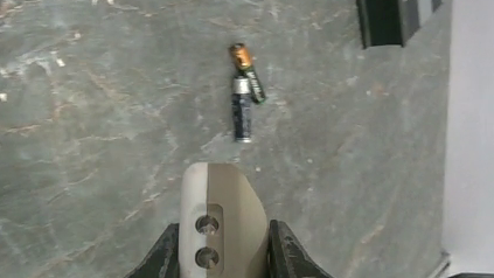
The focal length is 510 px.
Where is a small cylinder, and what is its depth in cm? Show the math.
Location: (242, 84)
Edge pixels: (242, 76), (242, 141)
Span in the image = 141 - 76 = 65 px
True span ≈ 4.1 cm
Distance from the camera = focal length · true span / span in the image = 510 · 4.1 / 65 = 32.2 cm
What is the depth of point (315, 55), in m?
0.40
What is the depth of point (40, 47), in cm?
21.6
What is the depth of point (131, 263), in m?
0.27
